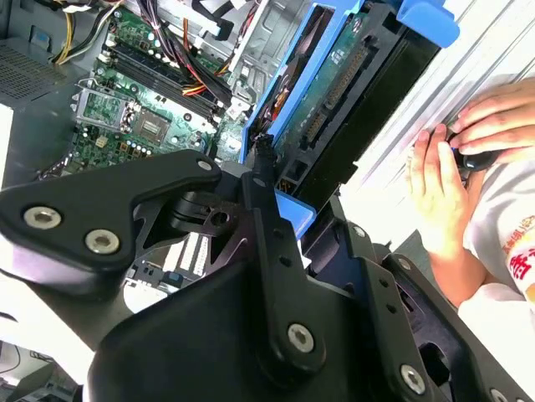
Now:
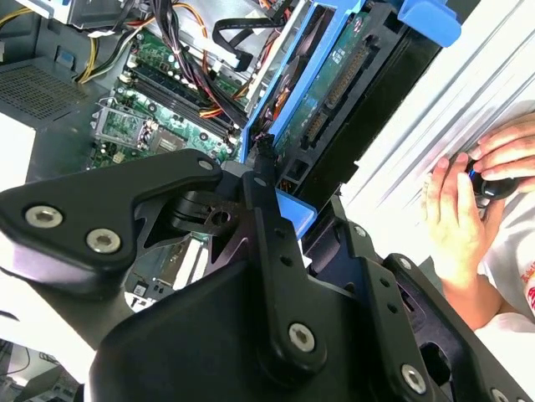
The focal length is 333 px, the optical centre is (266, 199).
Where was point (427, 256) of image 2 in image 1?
[414, 230]
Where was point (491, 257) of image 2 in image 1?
[474, 231]
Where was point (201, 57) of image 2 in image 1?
[181, 35]
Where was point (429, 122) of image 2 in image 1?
[410, 96]
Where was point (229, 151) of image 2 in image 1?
[214, 131]
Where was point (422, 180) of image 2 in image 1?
[405, 155]
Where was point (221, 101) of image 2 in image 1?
[205, 79]
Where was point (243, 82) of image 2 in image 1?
[225, 59]
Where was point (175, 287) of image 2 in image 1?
[164, 269]
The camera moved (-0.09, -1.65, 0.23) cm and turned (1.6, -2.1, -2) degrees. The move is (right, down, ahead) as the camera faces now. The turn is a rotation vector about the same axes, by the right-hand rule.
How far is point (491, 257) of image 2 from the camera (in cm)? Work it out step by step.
Same point in image 1: (474, 231)
Lens distortion: small
Without the rotation = (474, 231) rotated by (-1.6, 2.1, 2) degrees = (491, 249)
Disparity in y = 249 - 257 = -8 px, too small to triangulate
Estimated depth: about 67.8 cm
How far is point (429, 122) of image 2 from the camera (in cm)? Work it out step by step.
Same point in image 1: (410, 96)
Lens distortion: small
Without the rotation = (410, 96) rotated by (-1.6, 2.1, 2) degrees = (427, 110)
Disparity in y = 110 - 122 = -12 px
Pixels from centre = 110 - 199 = -89 px
Depth = (focal length * move down - pixels from centre * move ahead) / disparity = (333 * (-1.65) - (-89) * 0.23) / (-12) = (-549.45 - (-20.47)) / (-12) = -528.98 / (-12) = 44.1 cm
